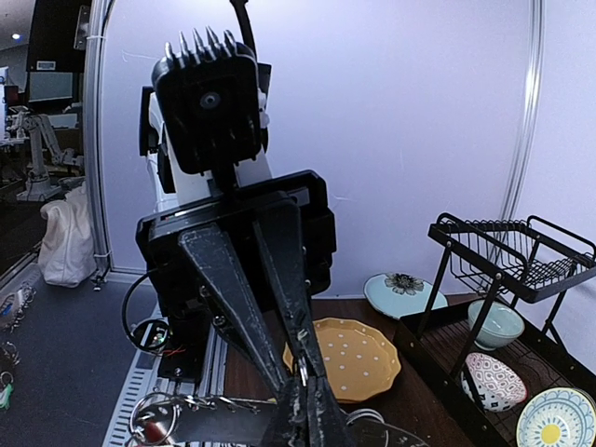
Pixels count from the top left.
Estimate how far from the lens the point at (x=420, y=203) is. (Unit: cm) The camera is 71.1 centimetres from the point at (x=420, y=203).
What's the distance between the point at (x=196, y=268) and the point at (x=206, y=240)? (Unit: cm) That's roughly 1.3 centimetres.
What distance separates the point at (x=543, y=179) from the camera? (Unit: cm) Close to 62.2 centimetres.
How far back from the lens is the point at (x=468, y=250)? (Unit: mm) Around 374 millimetres.
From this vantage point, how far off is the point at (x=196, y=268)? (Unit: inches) The camera is 4.8 inches from the point at (x=196, y=268).
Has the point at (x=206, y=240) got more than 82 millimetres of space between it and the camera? Yes.
